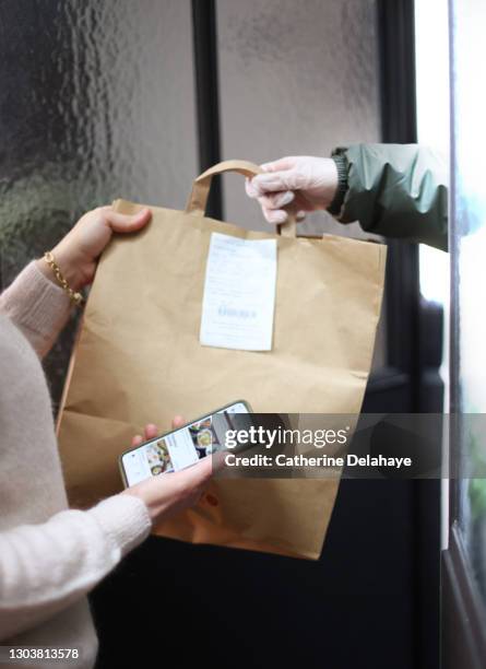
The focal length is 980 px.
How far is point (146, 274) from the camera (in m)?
1.069
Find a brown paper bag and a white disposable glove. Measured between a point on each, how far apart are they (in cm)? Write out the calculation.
Brown paper bag: pixel (203, 380), depth ≈ 104.9 cm
White disposable glove: pixel (294, 186), depth ≈ 111.6 cm
Gap across the image ≈ 23.9 cm
Depth gap = 111.6 - 104.9 = 6.7 cm
Total distance = √(gap across the image² + depth gap²) = √(23.9² + 6.7²) = 24.8 cm
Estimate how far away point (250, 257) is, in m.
1.069
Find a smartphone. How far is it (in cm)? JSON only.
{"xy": [180, 445], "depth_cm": 102.0}
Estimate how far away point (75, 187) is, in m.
1.378
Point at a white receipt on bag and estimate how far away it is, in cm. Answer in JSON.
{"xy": [239, 294], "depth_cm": 106.3}
